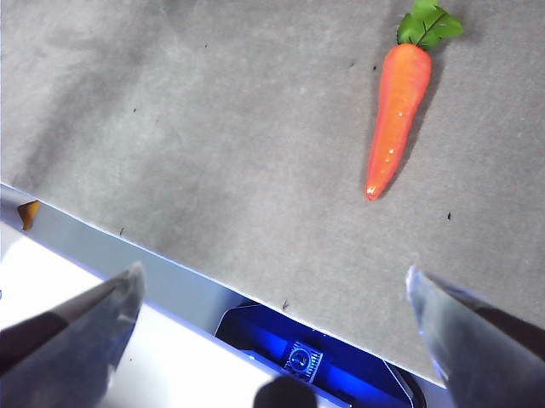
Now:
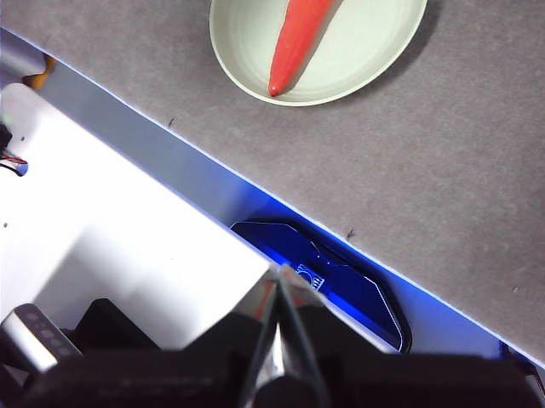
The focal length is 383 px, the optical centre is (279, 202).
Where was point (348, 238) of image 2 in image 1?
[284, 309]
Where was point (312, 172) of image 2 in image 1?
[245, 253]
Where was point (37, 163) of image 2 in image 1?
[9, 289]
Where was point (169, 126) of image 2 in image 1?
[121, 234]
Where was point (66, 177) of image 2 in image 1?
[35, 297]
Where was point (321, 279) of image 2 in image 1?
[319, 353]
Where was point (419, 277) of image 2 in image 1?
[350, 335]
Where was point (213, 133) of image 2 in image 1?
[158, 234]
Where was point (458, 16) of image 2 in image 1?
[340, 104]
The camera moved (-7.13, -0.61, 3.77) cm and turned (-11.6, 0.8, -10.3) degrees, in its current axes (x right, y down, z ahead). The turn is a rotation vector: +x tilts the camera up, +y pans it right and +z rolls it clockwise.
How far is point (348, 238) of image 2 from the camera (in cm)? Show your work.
Same point in image 1: (284, 309)
Lens distortion: small
Without the rotation = (284, 309) rotated by (11.6, -0.8, 10.3) degrees = (267, 228)
Shift in x = 267 - 348 = -81 px
Pixels from centre = 267 - 279 = -12 px
Depth = (focal length * move right - pixels from centre * move ahead) / shift = (383 * (-7.13) - (-12) * 3.77) / (-81) = (-2730.79 - (-45.24)) / (-81) = -2685.55 / (-81) = 33.2 cm
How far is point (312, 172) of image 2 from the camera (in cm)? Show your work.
Same point in image 1: (245, 253)
Lens distortion: small
Without the rotation = (245, 253) rotated by (11.6, -0.8, 10.3) degrees = (238, 168)
Shift in x = 238 - 312 = -74 px
Pixels from centre = 238 - 279 = -41 px
Depth = (focal length * move right - pixels from centre * move ahead) / shift = (383 * (-7.13) - (-41) * 3.77) / (-74) = (-2730.79 - (-154.57)) / (-74) = -2576.22 / (-74) = 34.8 cm
